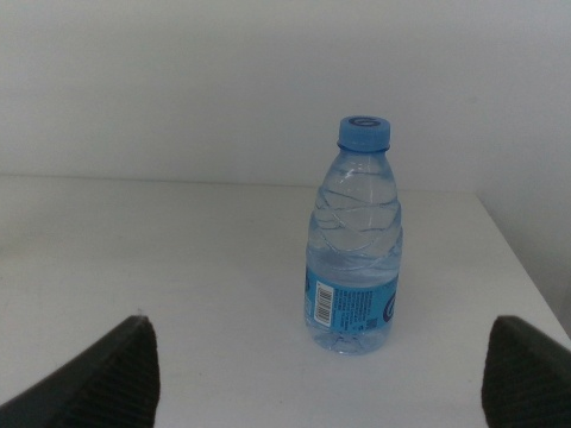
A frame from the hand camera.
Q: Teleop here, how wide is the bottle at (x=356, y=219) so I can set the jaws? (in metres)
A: approx. 0.061 metres
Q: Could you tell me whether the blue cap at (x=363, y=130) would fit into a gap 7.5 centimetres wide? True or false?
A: true
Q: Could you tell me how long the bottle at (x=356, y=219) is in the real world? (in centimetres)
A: approx. 16.4 centimetres
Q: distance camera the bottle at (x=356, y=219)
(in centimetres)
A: approx. 34.4 centimetres
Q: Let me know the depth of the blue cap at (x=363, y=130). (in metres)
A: approx. 0.325 metres
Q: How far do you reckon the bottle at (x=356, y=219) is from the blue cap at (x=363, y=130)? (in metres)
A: approx. 0.057 metres
